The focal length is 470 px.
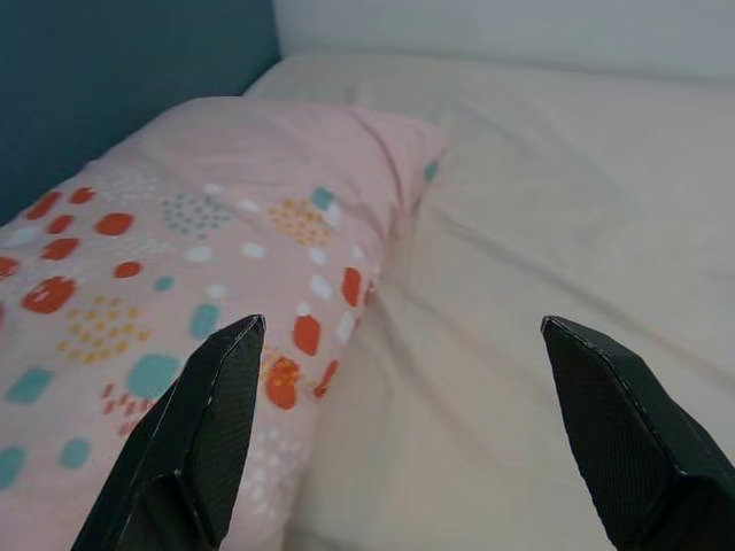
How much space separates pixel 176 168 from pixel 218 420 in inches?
16.25

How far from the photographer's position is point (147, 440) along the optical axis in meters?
0.071

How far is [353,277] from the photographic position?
0.417m

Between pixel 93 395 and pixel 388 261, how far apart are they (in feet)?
1.027

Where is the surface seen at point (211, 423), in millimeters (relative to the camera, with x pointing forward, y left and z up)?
(77, 26, -25)

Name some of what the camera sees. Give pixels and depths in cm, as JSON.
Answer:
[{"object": "pillow", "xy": [208, 264], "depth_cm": 35.9}]

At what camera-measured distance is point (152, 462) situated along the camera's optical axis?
0.067 m

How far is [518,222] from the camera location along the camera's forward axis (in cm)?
55.4

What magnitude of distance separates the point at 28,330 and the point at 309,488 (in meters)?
0.228

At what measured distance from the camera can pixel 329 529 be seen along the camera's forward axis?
34.0 cm

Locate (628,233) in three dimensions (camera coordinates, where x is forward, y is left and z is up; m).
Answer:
(0.532, -0.300, 0.042)

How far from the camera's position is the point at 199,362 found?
8.7 cm

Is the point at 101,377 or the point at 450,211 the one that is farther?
the point at 450,211

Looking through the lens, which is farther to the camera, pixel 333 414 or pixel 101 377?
pixel 333 414

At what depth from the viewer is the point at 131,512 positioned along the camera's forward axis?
61 mm

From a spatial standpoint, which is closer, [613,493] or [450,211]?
[613,493]

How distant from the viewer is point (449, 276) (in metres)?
0.503

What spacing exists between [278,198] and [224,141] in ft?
0.354
